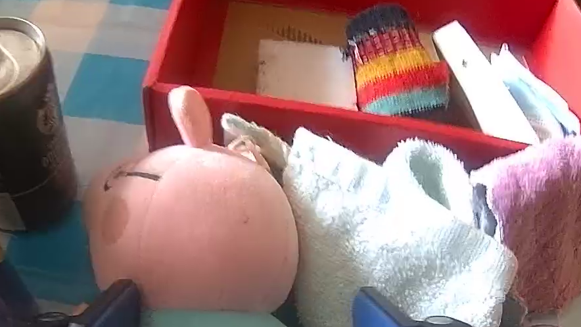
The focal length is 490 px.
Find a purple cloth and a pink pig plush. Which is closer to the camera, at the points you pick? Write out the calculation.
Purple cloth: pixel (556, 193), depth ≈ 17.9 cm
Pink pig plush: pixel (194, 220), depth ≈ 15.1 cm
Depths: 15.1 < 17.9
Closer to the camera: pink pig plush
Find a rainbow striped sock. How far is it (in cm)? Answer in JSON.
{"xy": [399, 77], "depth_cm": 25.2}
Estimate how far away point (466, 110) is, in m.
0.250
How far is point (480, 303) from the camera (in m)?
0.153
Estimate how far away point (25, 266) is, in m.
0.215
